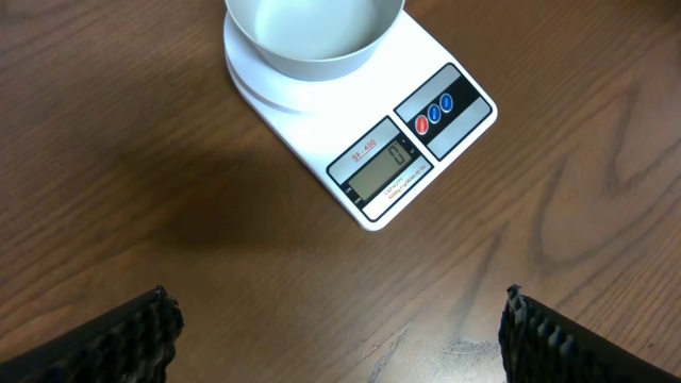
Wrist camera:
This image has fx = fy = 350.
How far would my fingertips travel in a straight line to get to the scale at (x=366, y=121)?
~19.5 cm
